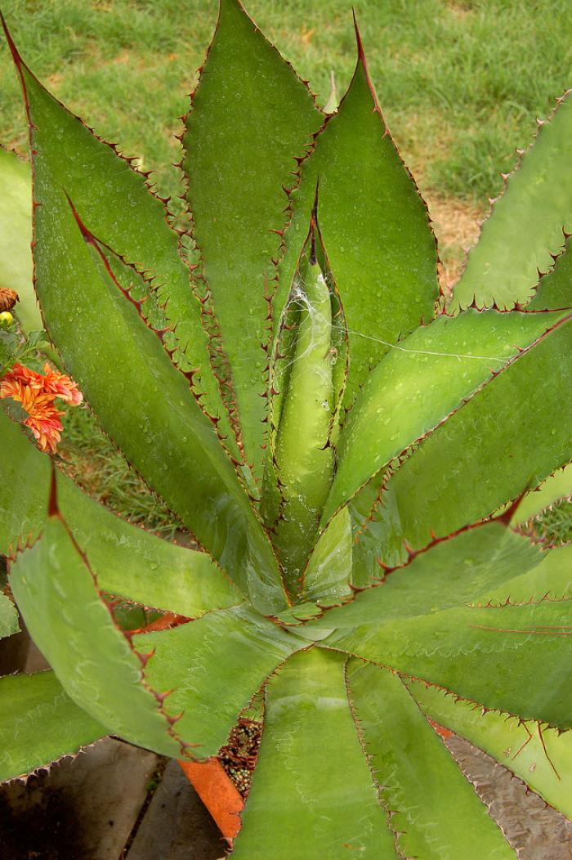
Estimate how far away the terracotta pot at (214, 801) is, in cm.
120.3
